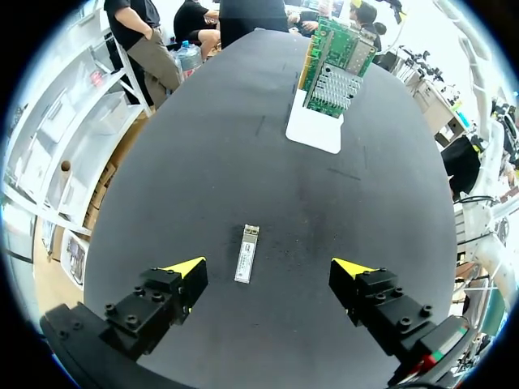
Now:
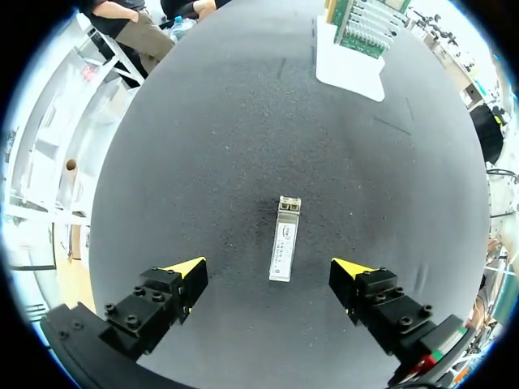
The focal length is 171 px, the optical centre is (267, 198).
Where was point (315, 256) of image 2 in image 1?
[269, 268]
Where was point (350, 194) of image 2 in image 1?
[299, 225]
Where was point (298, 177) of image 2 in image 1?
[260, 211]
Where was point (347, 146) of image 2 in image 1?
[300, 190]
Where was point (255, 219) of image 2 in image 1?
[227, 238]
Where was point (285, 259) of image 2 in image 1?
[246, 266]
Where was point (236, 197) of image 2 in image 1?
[215, 222]
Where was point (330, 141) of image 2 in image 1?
[287, 186]
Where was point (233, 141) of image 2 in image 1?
[217, 182]
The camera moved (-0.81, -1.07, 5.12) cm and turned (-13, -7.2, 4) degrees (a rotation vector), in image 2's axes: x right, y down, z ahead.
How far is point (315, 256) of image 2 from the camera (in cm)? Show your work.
Match in image 1: (269, 268)
Lens distortion: small
Corrected for the turn = (269, 268) rotated by (13, 7.2, -4) degrees = (293, 225)
Disparity in y = 225 − 256 = -31 px
Pixels from centre = 225 − 198 = 27 px
Depth = (focal length × move down − pixels from centre × move ahead) ÷ disparity = (171 × (-1.07) − 27 × 5.12) ÷ (-31) = (-182.97 − 138.24) ÷ (-31) = -321.21 ÷ (-31) = 10.4 cm
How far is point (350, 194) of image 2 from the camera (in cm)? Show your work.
Match in image 1: (299, 225)
Lens distortion: too large to triangulate
Depth by eye ≈ 12.0 cm
